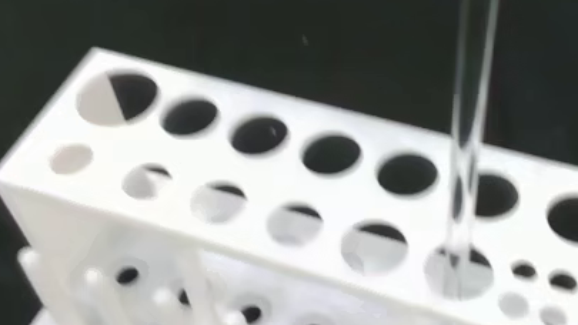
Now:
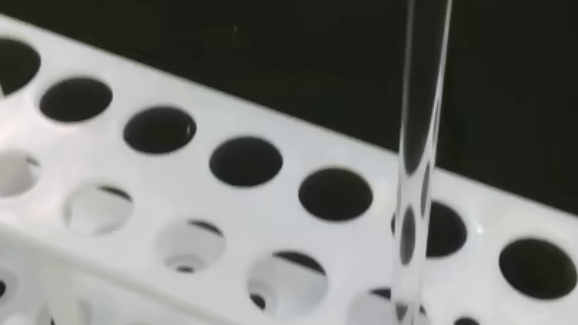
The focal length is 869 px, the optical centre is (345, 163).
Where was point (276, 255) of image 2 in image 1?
[361, 230]
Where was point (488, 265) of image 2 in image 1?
[537, 220]
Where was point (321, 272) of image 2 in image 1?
[400, 239]
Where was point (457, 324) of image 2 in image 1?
[515, 270]
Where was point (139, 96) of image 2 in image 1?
[240, 110]
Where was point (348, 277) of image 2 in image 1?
[423, 239]
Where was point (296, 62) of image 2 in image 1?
[357, 58]
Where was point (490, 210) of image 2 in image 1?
[533, 175]
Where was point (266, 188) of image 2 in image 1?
[349, 174]
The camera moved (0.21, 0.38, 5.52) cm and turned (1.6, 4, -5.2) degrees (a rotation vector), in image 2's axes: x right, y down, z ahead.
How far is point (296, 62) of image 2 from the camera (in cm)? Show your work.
Same point in image 1: (357, 58)
Lens distortion: small
Corrected for the turn = (357, 58) rotated by (-1.6, -4, 5.2) degrees = (305, 81)
Parallax in y = 81 - 62 = 19 px
Pixels from centre = 81 - 163 = -82 px
Depth = (focal length * move down - pixels from centre * move ahead) / parallax = (869 * 0.38 - (-82) * 5.52) / 19 = (330.22 - (-452.64)) / 19 = 782.86 / 19 = 41.2 cm
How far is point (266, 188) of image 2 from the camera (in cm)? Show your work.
Same point in image 1: (349, 174)
Lens distortion: small
Corrected for the turn = (349, 174) rotated by (-1.6, -4, 5.2) degrees = (286, 196)
Parallax in x = 286 - 266 = 20 px
Pixels from centre = 286 - 345 = -59 px
Depth = (focal length * move right - pixels from centre * move ahead) / parallax = (869 * 0.21 - (-59) * 5.52) / 20 = (182.49 - (-325.68)) / 20 = 508.17 / 20 = 25.4 cm
